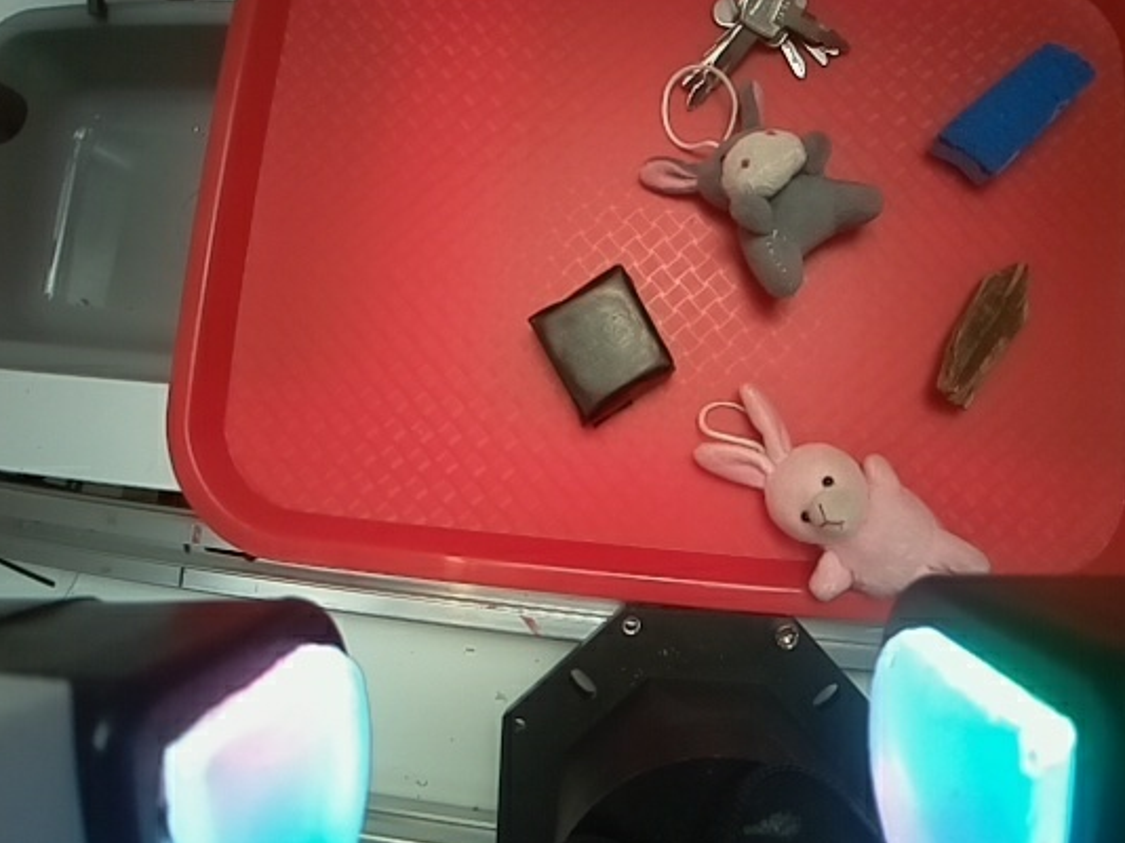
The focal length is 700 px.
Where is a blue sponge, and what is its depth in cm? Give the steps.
Location: (1014, 112)
Endpoints: (991, 89), (1040, 139)
Apparent size = sqrt((1040 - 991)^2 + (139 - 89)^2) = 70 px
True size ≈ 2.9 cm
Depth = focal length * true size / apparent size = 700 * 2.9 / 70 = 29.0 cm
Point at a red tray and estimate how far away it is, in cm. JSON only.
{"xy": [376, 192], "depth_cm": 30.0}
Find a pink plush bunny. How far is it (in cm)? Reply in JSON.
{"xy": [843, 502], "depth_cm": 25.1}
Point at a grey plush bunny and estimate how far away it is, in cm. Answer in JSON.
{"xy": [784, 192], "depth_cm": 26.1}
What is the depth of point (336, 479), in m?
0.288
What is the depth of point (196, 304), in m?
0.285
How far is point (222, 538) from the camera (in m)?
0.276
